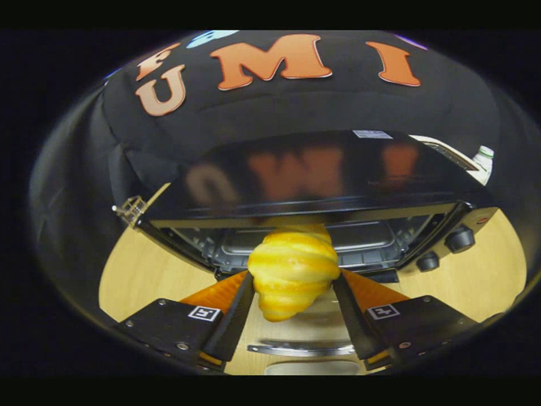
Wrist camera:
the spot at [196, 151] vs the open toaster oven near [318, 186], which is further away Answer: spot at [196, 151]
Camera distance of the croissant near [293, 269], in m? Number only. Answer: 0.102
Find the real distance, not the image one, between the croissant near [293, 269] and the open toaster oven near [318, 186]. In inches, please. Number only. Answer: 2.4
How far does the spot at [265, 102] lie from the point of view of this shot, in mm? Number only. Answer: 451
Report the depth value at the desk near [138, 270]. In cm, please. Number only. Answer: 23.5
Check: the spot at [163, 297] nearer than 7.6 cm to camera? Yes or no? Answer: no
